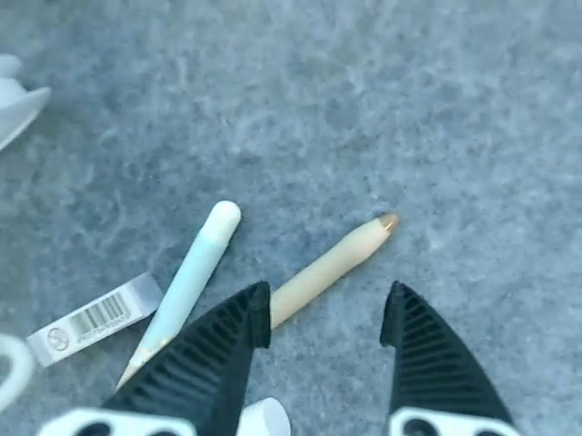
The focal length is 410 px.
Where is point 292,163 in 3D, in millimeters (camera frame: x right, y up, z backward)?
(-3, 21, -152)

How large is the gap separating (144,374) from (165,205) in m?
0.09

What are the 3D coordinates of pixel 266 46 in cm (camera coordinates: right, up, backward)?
(-1.2, 6.1, -14.7)

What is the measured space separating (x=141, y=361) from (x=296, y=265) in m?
0.08

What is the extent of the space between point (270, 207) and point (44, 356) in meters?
0.12

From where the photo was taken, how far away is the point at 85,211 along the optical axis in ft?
0.58

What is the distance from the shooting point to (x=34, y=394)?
204mm

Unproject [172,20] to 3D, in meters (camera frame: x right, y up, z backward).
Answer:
(-0.048, 0.074, -0.153)

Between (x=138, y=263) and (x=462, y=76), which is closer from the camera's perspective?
(x=462, y=76)

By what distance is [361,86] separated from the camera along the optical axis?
14.2 cm

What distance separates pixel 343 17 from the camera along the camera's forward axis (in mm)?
140

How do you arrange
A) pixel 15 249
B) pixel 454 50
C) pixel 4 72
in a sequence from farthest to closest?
pixel 15 249 → pixel 4 72 → pixel 454 50

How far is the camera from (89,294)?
0.602ft

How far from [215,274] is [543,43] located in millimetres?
142

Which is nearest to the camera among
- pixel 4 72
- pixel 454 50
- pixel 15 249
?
pixel 454 50

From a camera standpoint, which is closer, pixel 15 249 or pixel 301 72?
pixel 301 72

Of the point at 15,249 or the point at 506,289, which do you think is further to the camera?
the point at 15,249

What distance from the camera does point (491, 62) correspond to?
5.23 inches

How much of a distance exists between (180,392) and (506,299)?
0.380 feet

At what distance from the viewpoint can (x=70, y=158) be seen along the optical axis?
173 millimetres

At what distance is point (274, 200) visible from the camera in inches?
6.16

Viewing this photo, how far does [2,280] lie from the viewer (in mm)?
194

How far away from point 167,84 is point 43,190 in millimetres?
75
